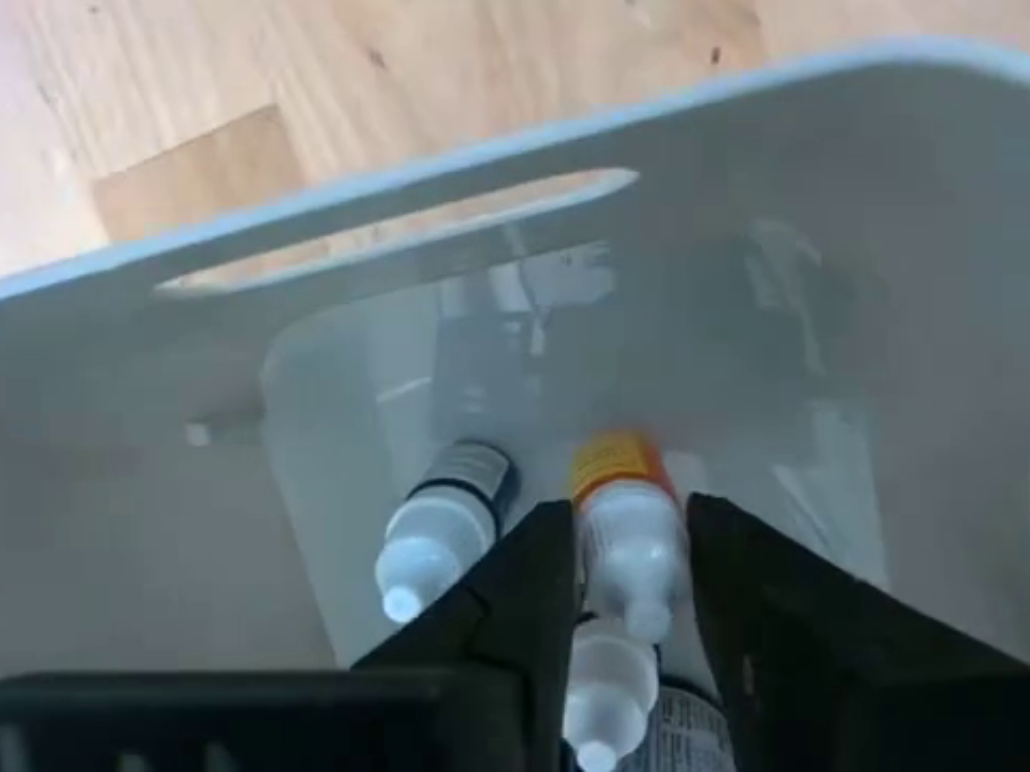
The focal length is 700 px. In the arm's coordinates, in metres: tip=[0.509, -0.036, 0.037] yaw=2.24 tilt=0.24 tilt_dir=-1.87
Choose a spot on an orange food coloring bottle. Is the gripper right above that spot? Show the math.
Orange food coloring bottle: at (621, 526)
Spot straight below the gripper: (625, 513)
Error right in the picture ≈ 0.000 m
Error up in the picture ≈ 0.001 m
Picture right, in the arm's axes = (cos(yaw), sin(yaw)) = (cos(2.24), sin(2.24)) = (-0.620, 0.784)
Picture up, in the arm's axes = (-sin(yaw), cos(yaw)) = (-0.784, -0.620)
Move = error right * picture right + error up * picture up = 0.000 * (-0.620, 0.784) + 0.001 * (-0.784, -0.620) = (-0.001, -0.001) m
Goal = tip + move = (0.509, -0.036) + (-0.001, -0.001) = (0.508, -0.037) m
Distance to move = sqrt((-0.001)^2 + (-0.001)^2) = 0.001 m
Lined up (within 0.02 m)? 0.001 < 0.02, so yes
